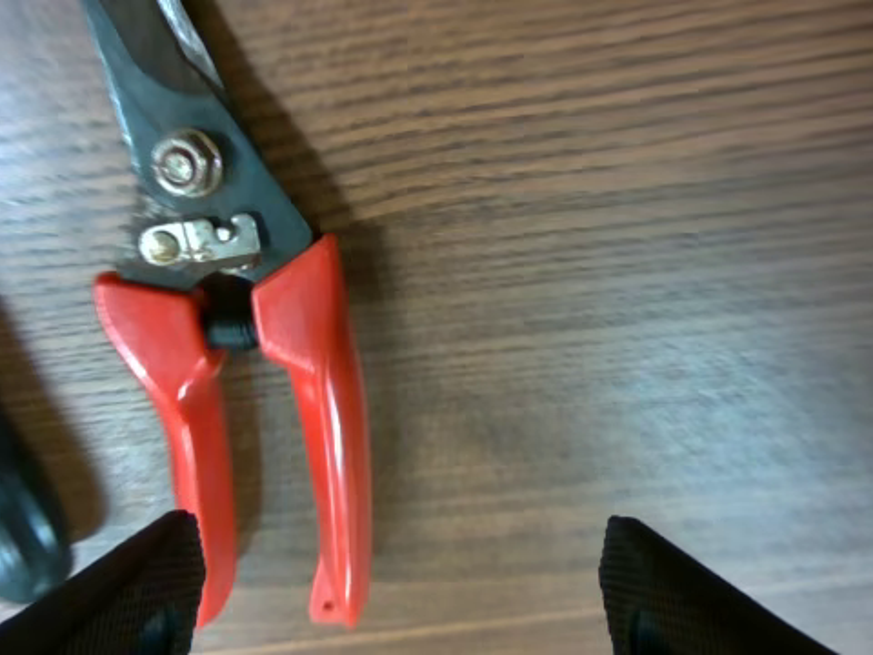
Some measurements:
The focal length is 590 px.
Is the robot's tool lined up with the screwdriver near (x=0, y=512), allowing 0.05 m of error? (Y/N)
N.
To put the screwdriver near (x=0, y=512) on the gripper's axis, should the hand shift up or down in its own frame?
Shift down.
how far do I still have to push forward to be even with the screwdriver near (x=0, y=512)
Something like 3.1 cm.
